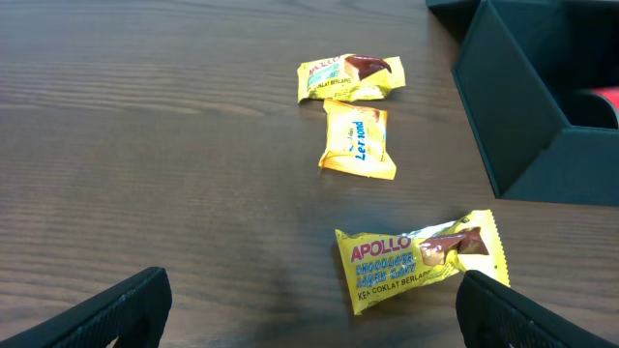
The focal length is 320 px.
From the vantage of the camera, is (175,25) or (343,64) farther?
(175,25)

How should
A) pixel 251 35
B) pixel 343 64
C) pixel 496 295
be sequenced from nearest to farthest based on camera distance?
1. pixel 496 295
2. pixel 343 64
3. pixel 251 35

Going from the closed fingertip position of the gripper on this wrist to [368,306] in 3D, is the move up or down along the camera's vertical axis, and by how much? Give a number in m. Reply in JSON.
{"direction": "down", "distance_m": 0.050}

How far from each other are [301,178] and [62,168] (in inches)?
7.96

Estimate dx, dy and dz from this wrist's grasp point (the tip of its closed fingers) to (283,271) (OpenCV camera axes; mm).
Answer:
(-18, 32, 117)

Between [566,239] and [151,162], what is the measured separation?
0.333m

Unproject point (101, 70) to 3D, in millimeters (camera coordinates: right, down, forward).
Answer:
(-236, -117, 348)

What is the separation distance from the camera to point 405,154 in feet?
0.916

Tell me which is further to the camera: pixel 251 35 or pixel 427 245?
pixel 251 35

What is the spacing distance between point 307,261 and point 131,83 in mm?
273

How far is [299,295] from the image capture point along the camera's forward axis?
20.2cm

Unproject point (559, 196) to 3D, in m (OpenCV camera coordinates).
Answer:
(0.193, 0.017, 0.241)

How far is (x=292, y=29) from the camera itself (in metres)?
0.408

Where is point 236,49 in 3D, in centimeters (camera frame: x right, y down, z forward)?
(-9.0, -15.0, 37.7)

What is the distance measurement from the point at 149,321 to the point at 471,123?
0.307 m

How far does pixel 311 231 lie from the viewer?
0.231 m

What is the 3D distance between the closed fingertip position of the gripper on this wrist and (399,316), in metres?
0.127

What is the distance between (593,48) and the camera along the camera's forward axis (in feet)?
1.063

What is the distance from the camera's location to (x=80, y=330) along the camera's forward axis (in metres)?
0.061

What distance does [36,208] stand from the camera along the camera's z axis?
9.38 inches

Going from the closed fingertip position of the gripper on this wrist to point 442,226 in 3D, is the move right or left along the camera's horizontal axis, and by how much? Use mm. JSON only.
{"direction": "right", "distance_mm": 89}

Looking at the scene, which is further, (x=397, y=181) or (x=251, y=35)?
(x=251, y=35)

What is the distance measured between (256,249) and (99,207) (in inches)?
5.10

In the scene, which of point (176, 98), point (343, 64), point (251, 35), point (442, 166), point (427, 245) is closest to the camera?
point (427, 245)

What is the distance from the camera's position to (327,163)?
262 mm

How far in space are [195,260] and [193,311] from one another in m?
0.034

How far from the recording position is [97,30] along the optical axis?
401 mm
